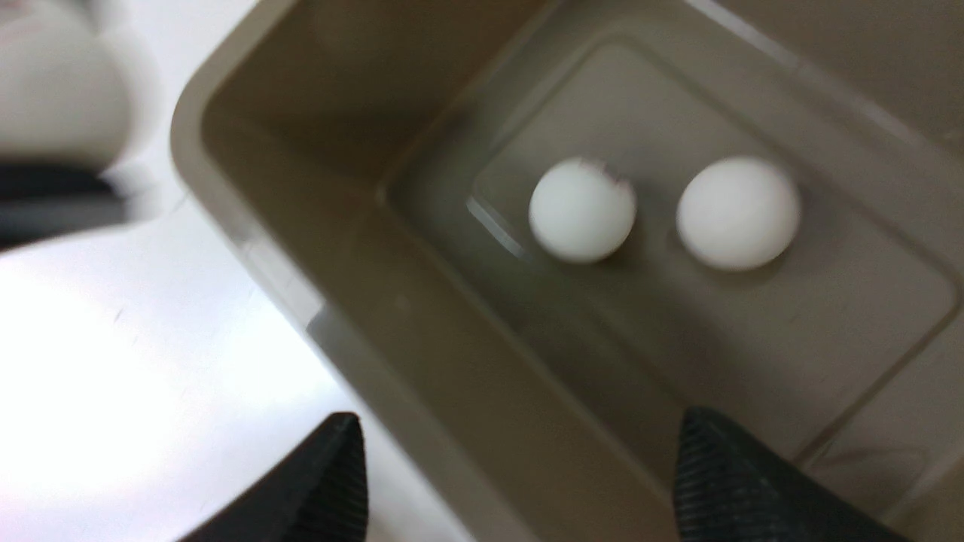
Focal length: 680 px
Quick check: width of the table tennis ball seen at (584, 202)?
39 millimeters
